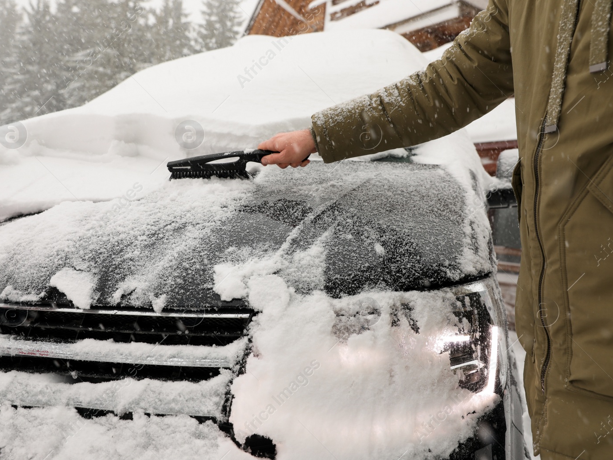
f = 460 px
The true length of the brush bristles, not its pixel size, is 21.7 cm.
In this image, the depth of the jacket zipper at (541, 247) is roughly 78.6 cm.
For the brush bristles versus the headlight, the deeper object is the brush bristles.
